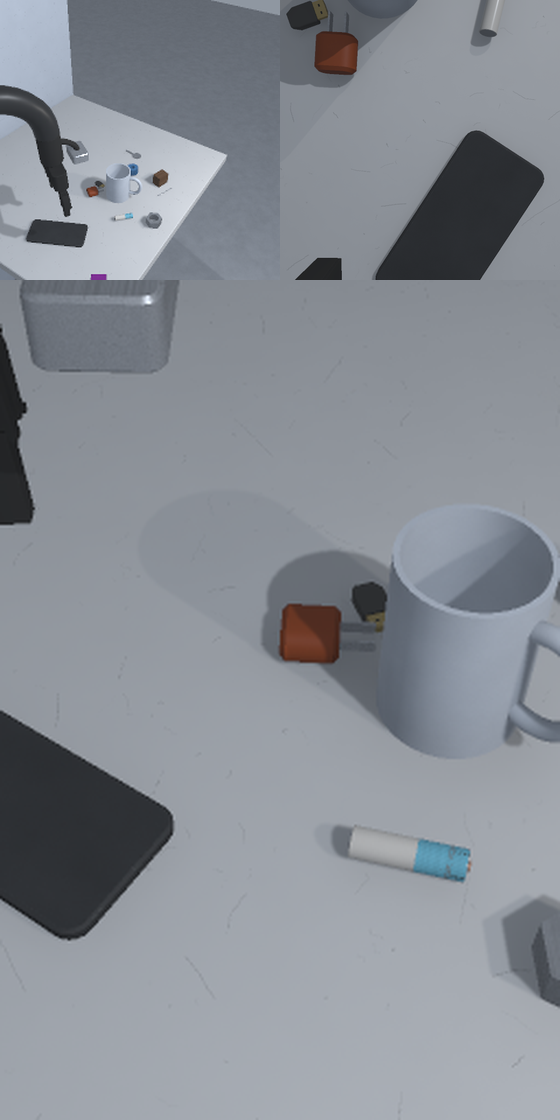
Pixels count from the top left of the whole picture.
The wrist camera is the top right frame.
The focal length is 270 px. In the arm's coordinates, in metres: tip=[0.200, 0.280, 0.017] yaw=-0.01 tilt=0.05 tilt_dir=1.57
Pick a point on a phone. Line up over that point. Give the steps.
Phone: pixel (465, 214)
Spot straight below the gripper: (450, 207)
Error right in the picture ≈ 0.011 m
Error up in the picture ≈ -0.005 m
Picture right, in the arm's axes = (cos(yaw), sin(yaw)) = (cos(-0.01), sin(-0.01)) = (1.000, -0.010)
Picture up, in the arm's axes = (-sin(yaw), cos(yaw)) = (0.010, 1.000)
Move = error right × picture right + error up × picture up = 0.011 × (1.000, -0.010) + (-0.005) × (0.010, 1.000) = (0.011, -0.005) m
New position = tip + move = (0.200, 0.280) + (0.011, -0.005) = (0.211, 0.275) m
Length of the move = √(0.011² + (-0.005)²) = 0.012 m
Lined up to begin with (within 0.02 m)? 0.012 < 0.02, so yes
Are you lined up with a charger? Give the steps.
Charger: pixel (336, 49)
Spot straight below the gripper: (450, 207)
Error right in the picture ≈ -0.087 m
Error up in the picture ≈ 0.121 m
Picture right, in the arm's axes = (cos(yaw), sin(yaw)) = (cos(-0.01), sin(-0.01)) = (1.000, -0.010)
Picture up, in the arm's axes = (-sin(yaw), cos(yaw)) = (0.010, 1.000)
Move = error right × picture right + error up × picture up = -0.087 × (1.000, -0.010) + 0.121 × (0.010, 1.000) = (-0.086, 0.122) m
New position = tip + move = (0.200, 0.280) + (-0.086, 0.122) = (0.114, 0.402) m
Length of the move = √((-0.086)² + 0.122²) = 0.149 m
Lined up (within 0.02 m)? 0.149 ≥ 0.02, so no
